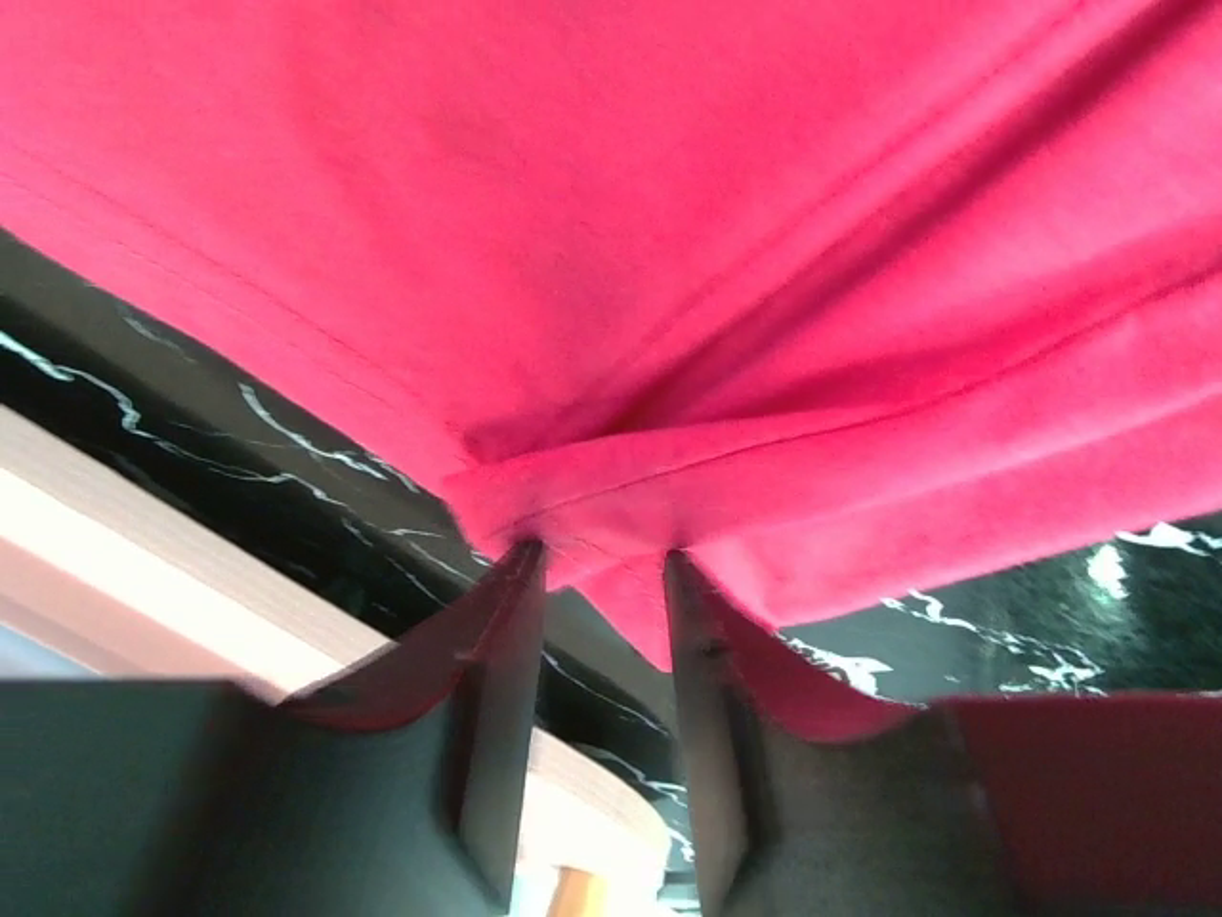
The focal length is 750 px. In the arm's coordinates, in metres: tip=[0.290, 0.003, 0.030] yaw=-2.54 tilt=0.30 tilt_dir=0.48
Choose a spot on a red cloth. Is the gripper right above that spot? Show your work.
Red cloth: at (829, 295)
Where the gripper would land: (615, 532)
Gap right in the image ≈ 0.030 m
Gap up in the image ≈ 0.056 m
Image right, in the arm's axes = (cos(yaw), sin(yaw)) = (cos(-2.54), sin(-2.54)) = (-0.824, -0.566)
Image up, in the arm's axes = (-sin(yaw), cos(yaw)) = (0.566, -0.824)
Move = gap right × image right + gap up × image up = 0.030 × (-0.824, -0.566) + 0.056 × (0.566, -0.824) = (0.007, -0.063) m
Goal = tip + move = (0.290, 0.003) + (0.007, -0.063) = (0.297, -0.060) m
Distance to move = √(0.007² + (-0.063)²) = 0.063 m
Lined up (within 0.02 m)? 0.063 ≥ 0.02, so no
